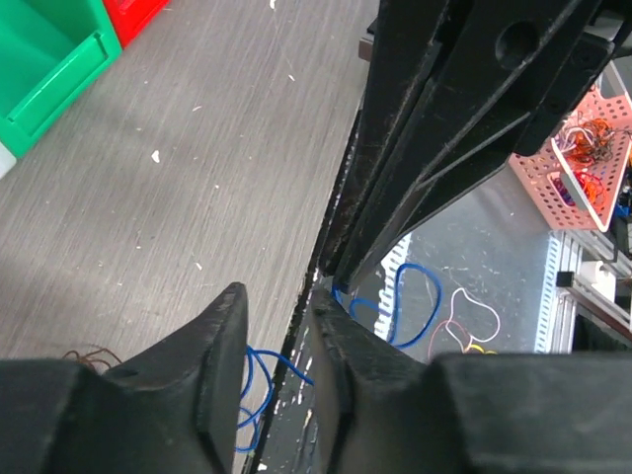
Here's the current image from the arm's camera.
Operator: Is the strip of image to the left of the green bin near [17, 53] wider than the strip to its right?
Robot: no
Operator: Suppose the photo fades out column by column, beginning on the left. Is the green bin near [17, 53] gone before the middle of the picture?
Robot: yes
